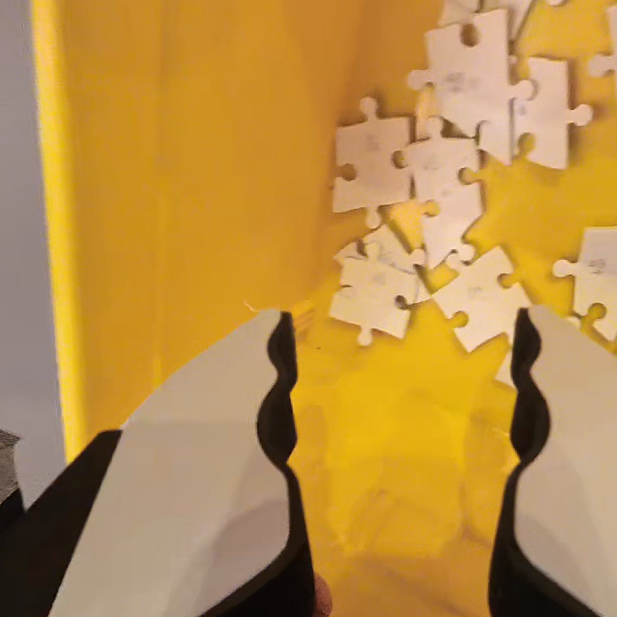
<question>Distance of the point at <468, 430> from the lens in mm?</question>
<answer>Roughly 205 millimeters.</answer>
<question>How far are the point at <274, 572> and the point at <511, 234> from each other in mm?</question>
<answer>Somewhere around 144 millimeters.</answer>
<question>Of the point at <383, 95> and the point at <321, 563>, which is a longer way from the camera?</question>
<answer>The more distant is the point at <383, 95>.</answer>
<question>Estimate the distance between the camera and the point at <511, 234>. In mm, please.</question>
<answer>That's 182 millimeters.</answer>
<question>What is the distance between the camera and the point at <319, 454> in mm?</question>
<answer>I'd say 191 millimeters.</answer>
<question>depth check: the point at <470, 464> vs the point at <274, 572>, which is farther</question>
<answer>Farther: the point at <470, 464></answer>
<question>Tell me the distance between the point at <319, 454> and the point at <470, 464>. In mm, please.</question>
<answer>Estimated: 52 millimeters.</answer>
